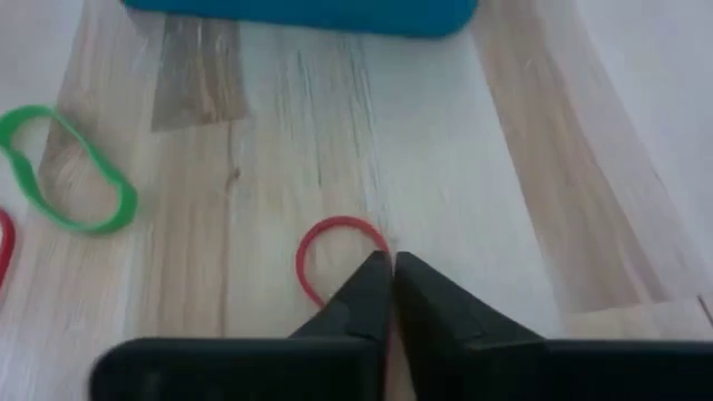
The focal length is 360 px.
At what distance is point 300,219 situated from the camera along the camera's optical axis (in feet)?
0.359

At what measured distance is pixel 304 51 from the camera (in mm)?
135

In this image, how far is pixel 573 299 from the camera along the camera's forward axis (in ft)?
0.301

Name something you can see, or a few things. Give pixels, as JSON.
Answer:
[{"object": "green band", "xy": [68, 168]}, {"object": "small red band", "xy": [323, 241]}]

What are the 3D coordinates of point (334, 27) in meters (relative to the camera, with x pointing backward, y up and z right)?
(-0.135, 0.066, -0.009)

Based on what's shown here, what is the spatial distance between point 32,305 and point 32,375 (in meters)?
0.020

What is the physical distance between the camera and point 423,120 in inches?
4.49

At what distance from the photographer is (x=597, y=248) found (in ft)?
0.312

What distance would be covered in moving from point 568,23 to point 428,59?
0.054 meters

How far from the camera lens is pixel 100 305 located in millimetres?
105

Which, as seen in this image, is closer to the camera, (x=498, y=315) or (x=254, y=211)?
(x=498, y=315)

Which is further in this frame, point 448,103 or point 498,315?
point 448,103

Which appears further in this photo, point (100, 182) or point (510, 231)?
point (100, 182)

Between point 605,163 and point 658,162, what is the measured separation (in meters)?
0.015

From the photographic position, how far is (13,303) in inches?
4.23

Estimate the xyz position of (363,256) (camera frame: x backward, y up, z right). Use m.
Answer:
(-0.099, -0.015, 0.001)

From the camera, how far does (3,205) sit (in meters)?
0.118

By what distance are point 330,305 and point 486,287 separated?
0.044 meters
